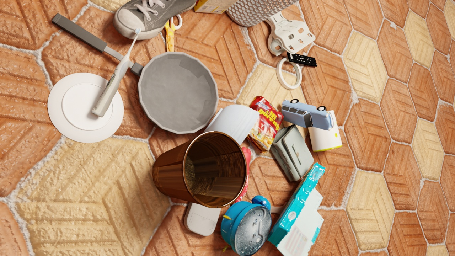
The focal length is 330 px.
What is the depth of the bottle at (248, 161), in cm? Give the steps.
Opposite edges: (247, 147), (240, 200)
True span across the line of sight ≈ 12.5 cm
Apparent span = √((247 - 240)² + (200 - 147)²) = 53 px
Distance from the camera = focal length · true span / apparent span = 330 · 12.5 / 53 = 77.8 cm
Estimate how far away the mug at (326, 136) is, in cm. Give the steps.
Opposite edges: (327, 110), (336, 148)
True span across the line of sight ≈ 11.1 cm
Apparent span = √((336 - 327)² + (148 - 110)²) = 39 px
Distance from the camera = focal length · true span / apparent span = 330 · 11.1 / 39 = 93.9 cm
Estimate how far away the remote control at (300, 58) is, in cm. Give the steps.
Opposite edges: (287, 56), (316, 62)
True span across the line of sight ≈ 8.9 cm
Apparent span = √((316 - 287)² + (62 - 56)²) = 30 px
Distance from the camera = focal length · true span / apparent span = 330 · 8.9 / 30 = 97.9 cm
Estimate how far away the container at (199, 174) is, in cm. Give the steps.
Opposite edges: (152, 169), (246, 169)
True span across the line of sight ≈ 18.1 cm
Apparent span = 246 - 152 = 94 px
Distance from the camera = focal length · true span / apparent span = 330 · 18.1 / 94 = 63.5 cm
